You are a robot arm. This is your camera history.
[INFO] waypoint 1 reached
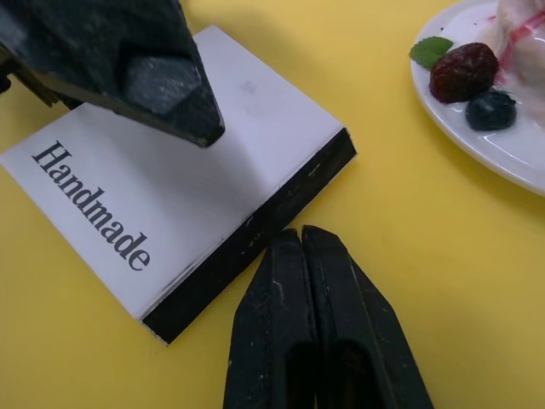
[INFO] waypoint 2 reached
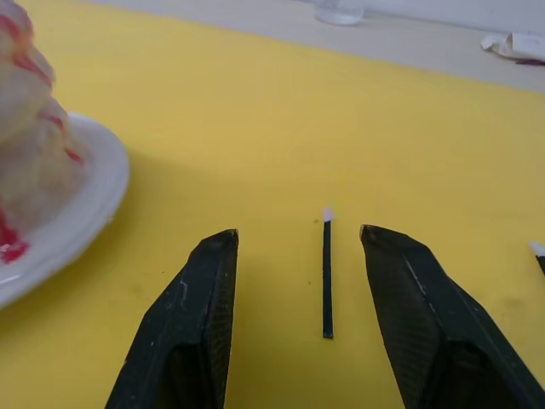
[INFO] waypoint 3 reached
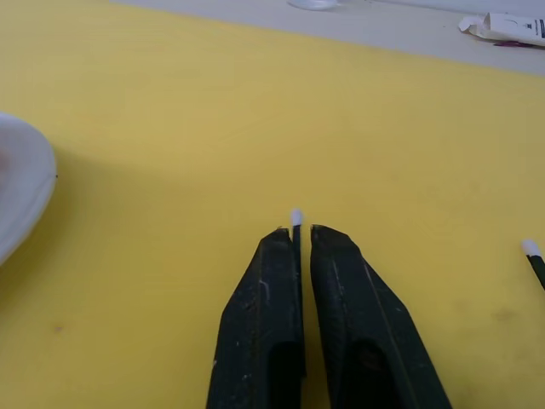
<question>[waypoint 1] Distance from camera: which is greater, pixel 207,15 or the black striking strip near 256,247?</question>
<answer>pixel 207,15</answer>
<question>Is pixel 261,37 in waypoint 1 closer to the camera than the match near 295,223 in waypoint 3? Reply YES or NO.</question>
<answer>NO</answer>
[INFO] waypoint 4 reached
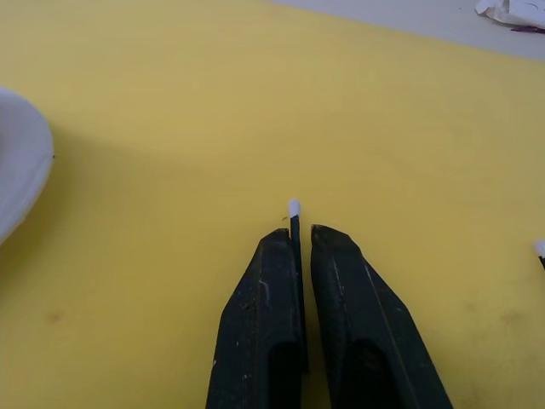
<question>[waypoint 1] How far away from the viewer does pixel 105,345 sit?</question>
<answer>3.3 inches</answer>
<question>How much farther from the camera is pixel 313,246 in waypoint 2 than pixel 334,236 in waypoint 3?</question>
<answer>1.2 inches</answer>
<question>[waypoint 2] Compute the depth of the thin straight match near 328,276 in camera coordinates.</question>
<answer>4.3 inches</answer>
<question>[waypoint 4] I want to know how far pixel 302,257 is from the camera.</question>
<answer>3.7 inches</answer>
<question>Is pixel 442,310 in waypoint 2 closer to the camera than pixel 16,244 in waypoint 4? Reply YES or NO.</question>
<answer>YES</answer>
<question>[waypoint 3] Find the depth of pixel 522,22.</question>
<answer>13.7 inches</answer>
